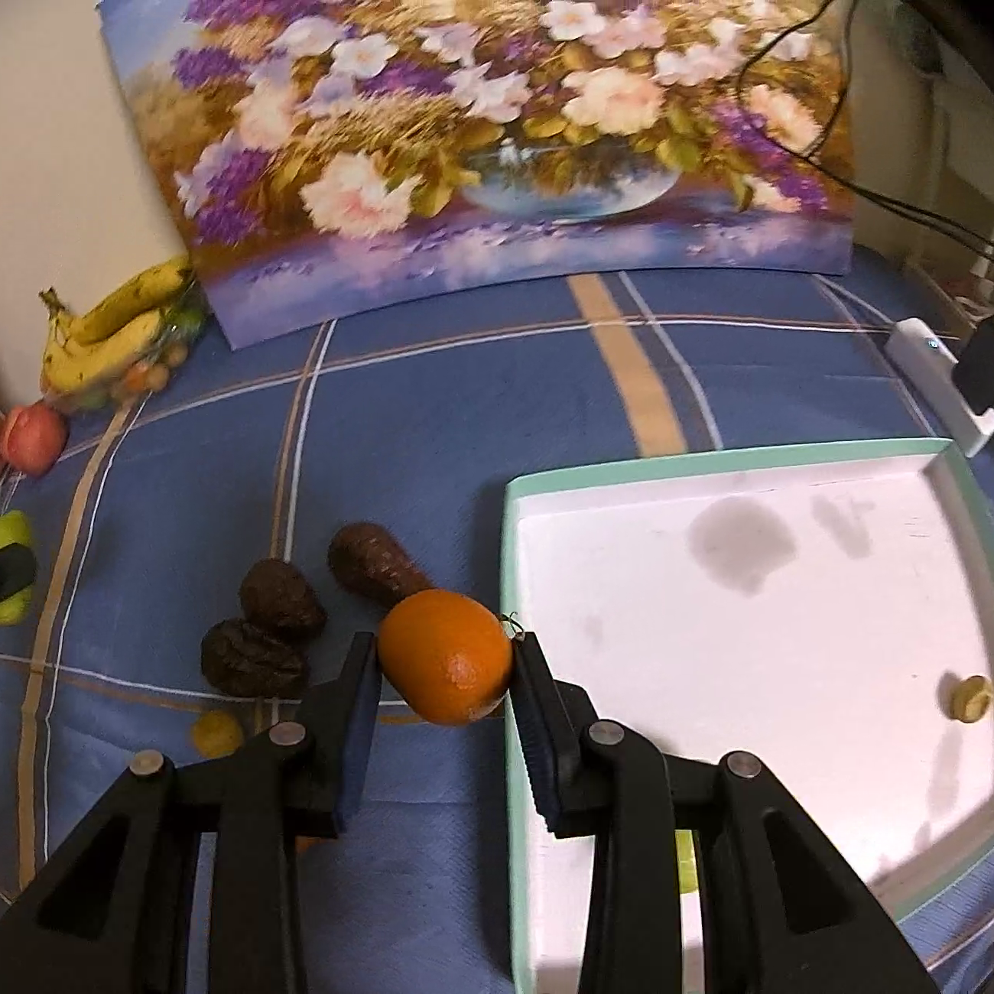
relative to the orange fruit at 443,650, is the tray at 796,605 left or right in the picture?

right

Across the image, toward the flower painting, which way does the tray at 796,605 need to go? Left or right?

left

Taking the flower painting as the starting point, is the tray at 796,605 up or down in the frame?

down

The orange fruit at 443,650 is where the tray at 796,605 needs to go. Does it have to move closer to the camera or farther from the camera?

closer

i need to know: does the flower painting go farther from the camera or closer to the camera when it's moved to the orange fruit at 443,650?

closer

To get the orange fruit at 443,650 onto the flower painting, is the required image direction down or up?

up

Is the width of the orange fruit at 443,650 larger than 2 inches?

no

